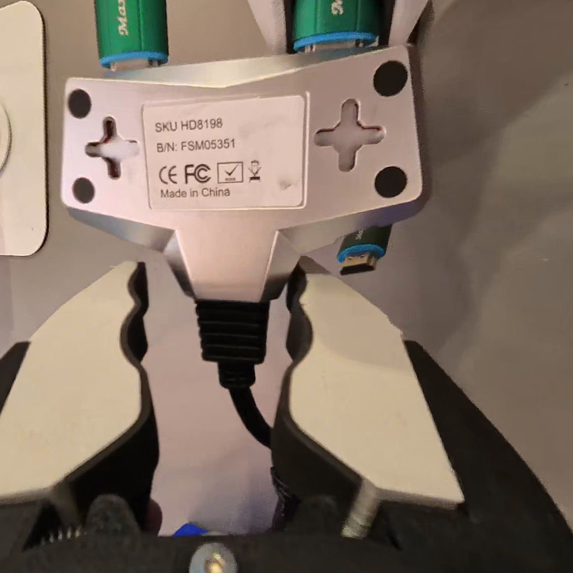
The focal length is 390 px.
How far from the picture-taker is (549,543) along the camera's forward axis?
6.2 cm

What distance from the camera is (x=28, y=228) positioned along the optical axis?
0.332 m

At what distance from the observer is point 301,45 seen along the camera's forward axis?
0.326 feet

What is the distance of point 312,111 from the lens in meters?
0.097

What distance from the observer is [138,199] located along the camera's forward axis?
0.102 m

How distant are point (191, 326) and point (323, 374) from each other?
8.90 inches

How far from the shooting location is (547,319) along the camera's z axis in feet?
0.771

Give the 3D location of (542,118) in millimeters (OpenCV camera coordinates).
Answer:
(124, -85, 231)

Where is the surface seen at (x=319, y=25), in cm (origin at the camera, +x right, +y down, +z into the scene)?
(0.6, -6.1, 9.6)

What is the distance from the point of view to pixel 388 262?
25.4 centimetres

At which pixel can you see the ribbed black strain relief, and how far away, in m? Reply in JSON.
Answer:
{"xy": [232, 328], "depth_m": 0.115}

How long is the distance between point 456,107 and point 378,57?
0.168 m

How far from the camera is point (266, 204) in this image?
102mm
